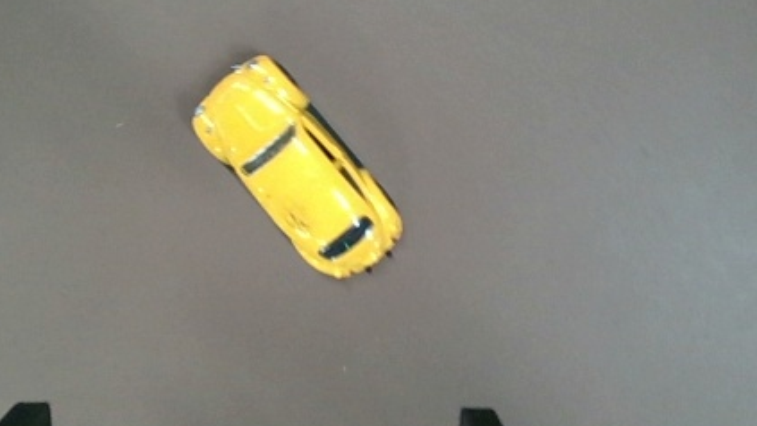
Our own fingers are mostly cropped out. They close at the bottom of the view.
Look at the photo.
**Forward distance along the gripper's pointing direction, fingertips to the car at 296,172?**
12.4 centimetres

